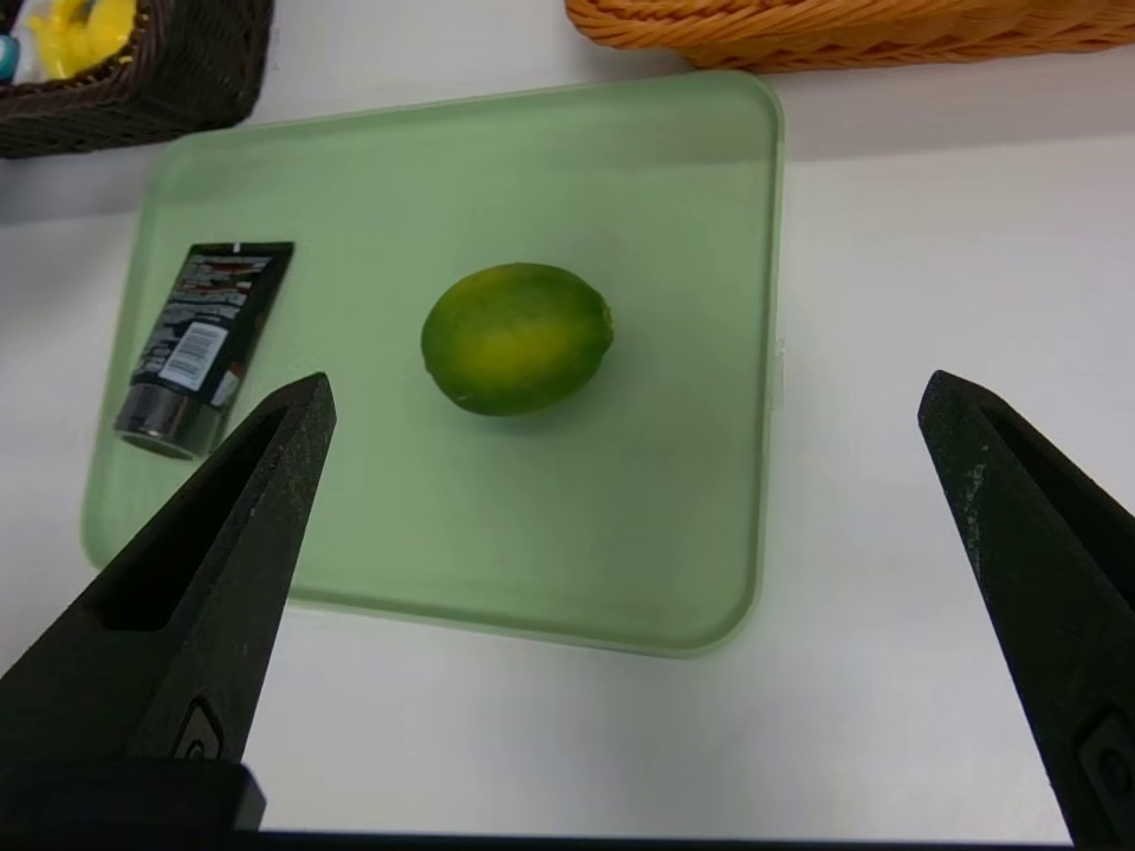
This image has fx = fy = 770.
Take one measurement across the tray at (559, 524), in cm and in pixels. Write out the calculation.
Physical size ≈ 27.1 cm
Opposite edges: (415, 617), (453, 103)
Size in the image = √((453 − 415)² + (617 − 103)²) = 515 px
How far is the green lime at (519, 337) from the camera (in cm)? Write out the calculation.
Physical size ≈ 8.2 cm
Opposite edges: (424, 361), (610, 315)
Size in the image = √((610 − 424)² + (361 − 315)²) = 192 px
Depth = focal length × physical size ÷ size in the image = 770 × 8.2 ÷ 192 = 32.9 cm
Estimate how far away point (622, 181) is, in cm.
37.6
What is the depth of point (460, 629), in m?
0.36
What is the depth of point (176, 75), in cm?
40.1
